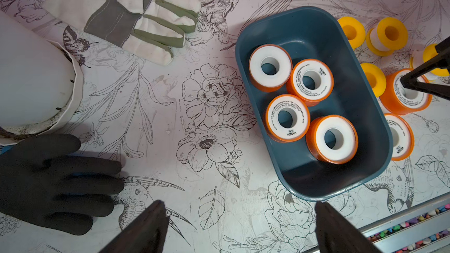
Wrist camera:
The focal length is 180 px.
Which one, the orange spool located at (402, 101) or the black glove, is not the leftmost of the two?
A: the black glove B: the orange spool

B

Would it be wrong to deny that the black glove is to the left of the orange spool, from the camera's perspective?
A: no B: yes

B

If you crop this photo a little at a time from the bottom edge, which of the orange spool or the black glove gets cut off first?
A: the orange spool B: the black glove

B

